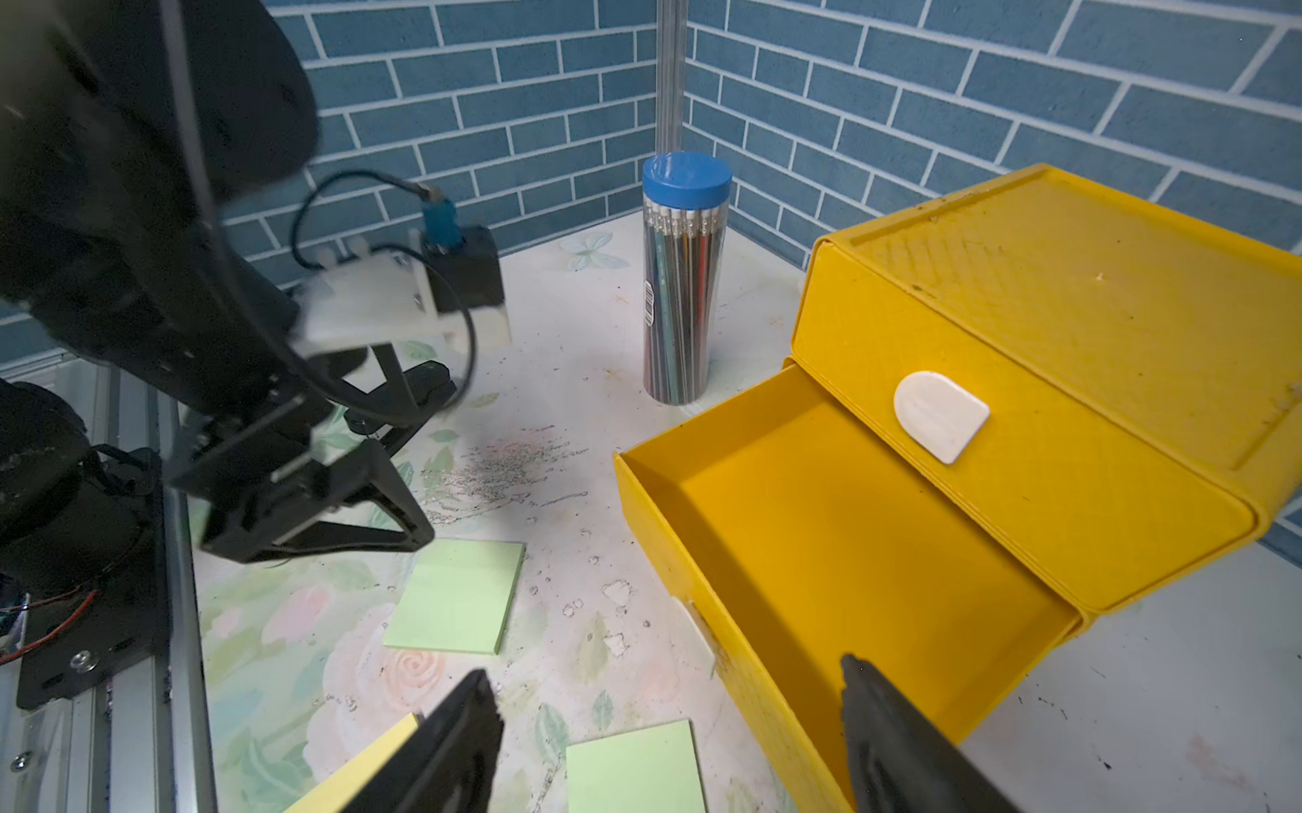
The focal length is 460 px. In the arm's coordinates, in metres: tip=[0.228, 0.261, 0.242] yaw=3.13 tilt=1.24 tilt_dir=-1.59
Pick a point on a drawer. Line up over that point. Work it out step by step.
Drawer: pixel (1021, 338)
Where the gripper would land: below the image
Offset right in the image ≈ 0.147 m
Offset up in the image ≈ 0.130 m
Image right, in the arm's axes = (cos(yaw), sin(yaw)) = (cos(3.13), sin(3.13)) = (-1.000, 0.012)
Image up, in the arm's axes = (-sin(yaw), cos(yaw)) = (-0.012, -1.000)
Move = offset right × image right + offset up × image up = 0.147 × (-1.000, 0.012) + 0.130 × (-0.012, -1.000) = (-0.149, -0.128) m
New position = tip + move = (0.228, 0.261) + (-0.149, -0.128) = (0.079, 0.133) m
Distance to move = √((-0.149)² + (-0.128)²) = 0.196 m
Already lined up (within 0.02 m)? 0.196 ≥ 0.02, so no
